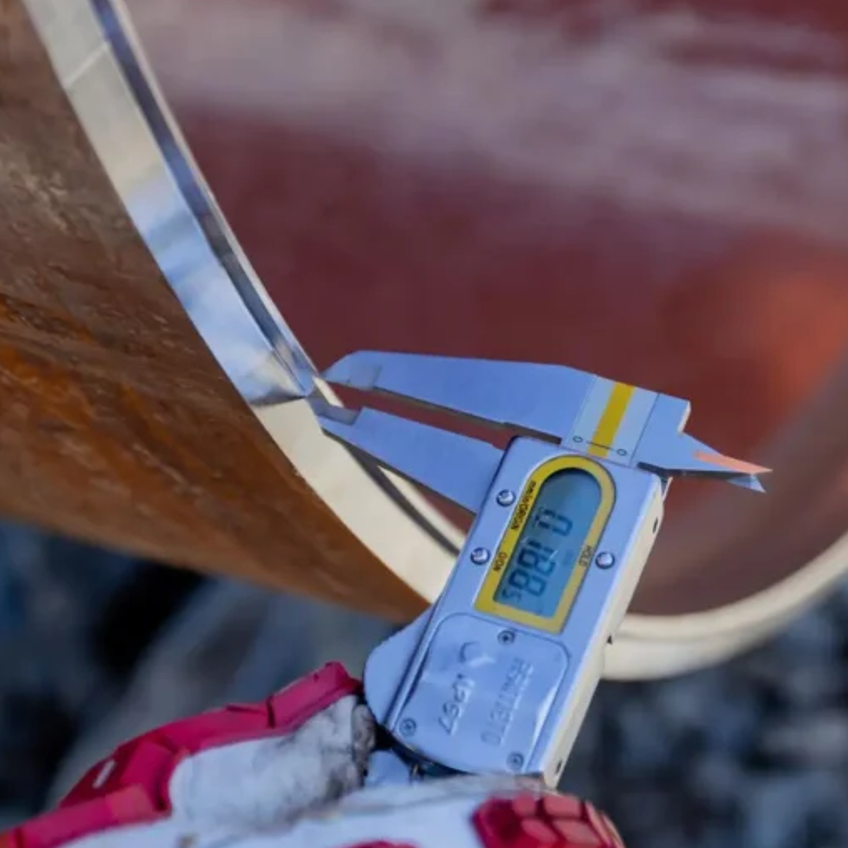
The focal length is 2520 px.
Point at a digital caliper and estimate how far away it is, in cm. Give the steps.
Pixel: (518, 546)
Endpoints: (478, 770), (551, 366)
Apparent size = √((551 − 478)² + (770 − 366)²) = 411 px
Physical size ≈ 6.7 cm
Distance = focal length × physical size / apparent size = 2520 × 6.7 / 411 = 41.1 cm
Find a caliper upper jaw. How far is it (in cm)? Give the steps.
Pixel: (514, 409)
Endpoints: (318, 406), (768, 469)
Apparent size = √((768 − 318)² + (469 − 406)²) = 454 px
Physical size ≈ 7.8 cm
Distance = focal length × physical size / apparent size = 2520 × 7.8 / 454 = 43.3 cm
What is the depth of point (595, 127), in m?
0.828
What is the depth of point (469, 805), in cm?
38.0
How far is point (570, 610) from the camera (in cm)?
40.3
